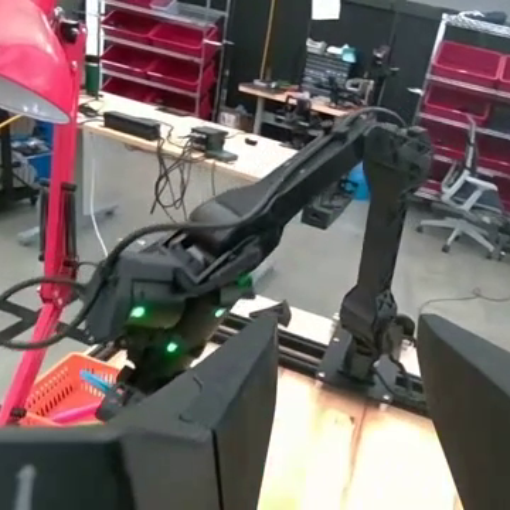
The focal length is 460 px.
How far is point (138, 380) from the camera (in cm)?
43.6
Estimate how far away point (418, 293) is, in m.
3.150
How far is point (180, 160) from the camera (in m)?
2.057
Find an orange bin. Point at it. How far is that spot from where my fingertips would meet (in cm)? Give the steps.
Where the fingertips would meet: pixel (352, 339), depth ≈ 11.0 cm
Orange bin: pixel (61, 394), depth ≈ 60.1 cm
Ahead = object depth − fingertip depth = 60.1 − 11.0 = 49.1 cm
Right of the fingertips ≈ -33.8 cm
Down from the fingertips ≈ 16.0 cm
Total distance = √(ahead² + right² + down²) = √(49.1² + (-33.8)² + 16.0²) = 61.7 cm
